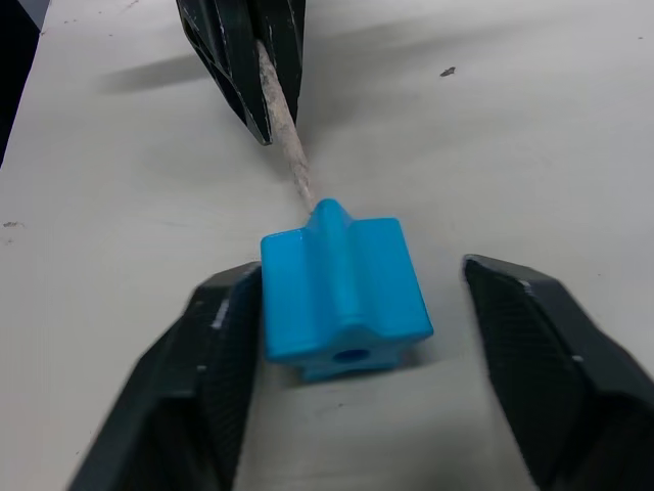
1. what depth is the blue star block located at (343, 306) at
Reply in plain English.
The blue star block located at (343, 306) appears at a camera distance of 71 mm.
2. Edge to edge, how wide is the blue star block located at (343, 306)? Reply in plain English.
In reality, the blue star block located at (343, 306) is 32 mm wide.
